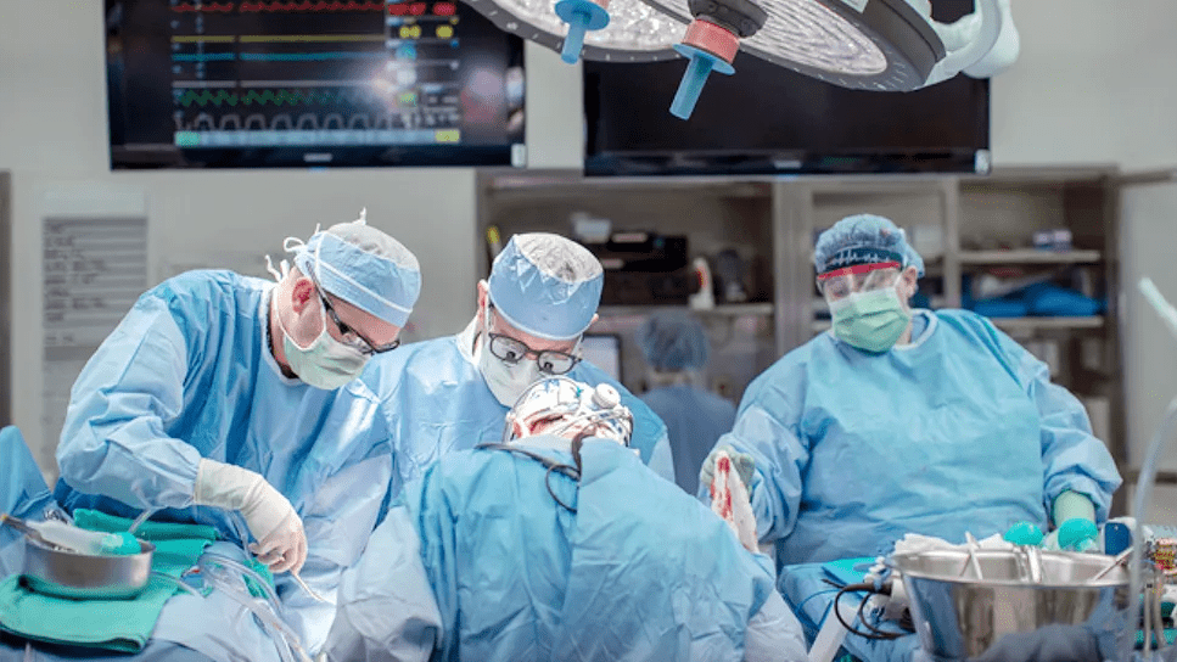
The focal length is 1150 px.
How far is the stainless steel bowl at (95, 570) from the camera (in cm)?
161.0
